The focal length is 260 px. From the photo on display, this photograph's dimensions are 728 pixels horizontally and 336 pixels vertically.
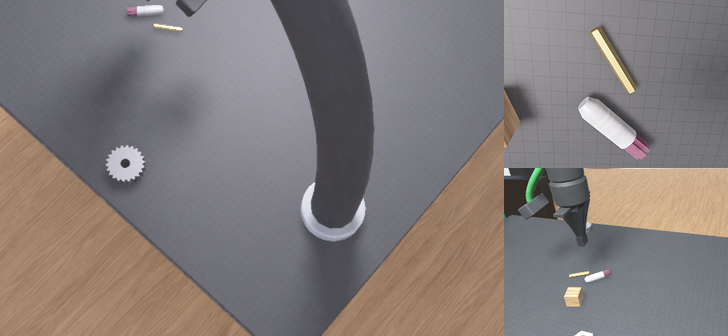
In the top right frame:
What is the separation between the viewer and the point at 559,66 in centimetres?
15.9

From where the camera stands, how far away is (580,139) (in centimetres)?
18.4

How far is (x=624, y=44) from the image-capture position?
15.3 cm

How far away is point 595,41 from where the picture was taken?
14.8 cm

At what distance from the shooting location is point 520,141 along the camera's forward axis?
0.184 m

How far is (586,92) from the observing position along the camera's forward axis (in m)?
0.167

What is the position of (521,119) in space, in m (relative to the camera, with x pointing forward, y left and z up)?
(0.176, 0.060, -0.023)

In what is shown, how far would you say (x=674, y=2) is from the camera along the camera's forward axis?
5.61 inches

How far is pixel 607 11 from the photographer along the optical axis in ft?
0.473

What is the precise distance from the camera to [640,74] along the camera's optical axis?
0.162 meters

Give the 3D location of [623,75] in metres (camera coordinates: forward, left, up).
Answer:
(0.155, -0.004, 0.005)
